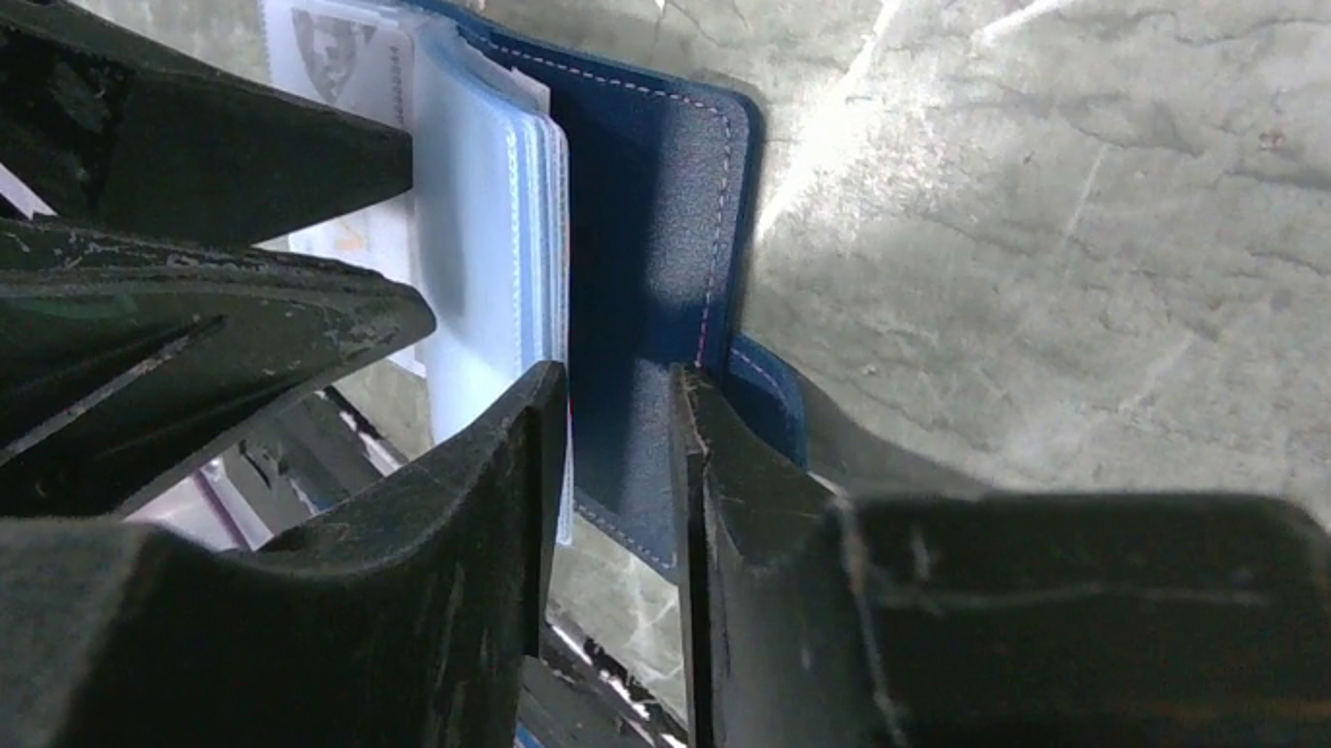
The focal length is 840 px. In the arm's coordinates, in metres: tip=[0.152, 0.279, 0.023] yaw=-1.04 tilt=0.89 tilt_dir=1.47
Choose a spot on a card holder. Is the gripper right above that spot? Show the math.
Card holder: at (667, 136)
Where the gripper would land: (680, 355)
Offset right in the picture: about -0.001 m
Offset up in the picture: about 0.042 m
Picture right, in the arm's axes = (cos(yaw), sin(yaw)) = (cos(-1.04), sin(-1.04)) = (0.506, -0.862)
Picture up, in the arm's axes = (-sin(yaw), cos(yaw)) = (0.862, 0.506)
Move = offset right * picture right + offset up * picture up = -0.001 * (0.506, -0.862) + 0.042 * (0.862, 0.506) = (0.036, 0.022) m
Target = tip + move = (0.152, 0.279) + (0.036, 0.022) = (0.188, 0.301) m
Length of the move = sqrt(0.036^2 + 0.022^2) = 0.042 m
Lined up (within 0.02 m)? 0.042 >= 0.02, so no
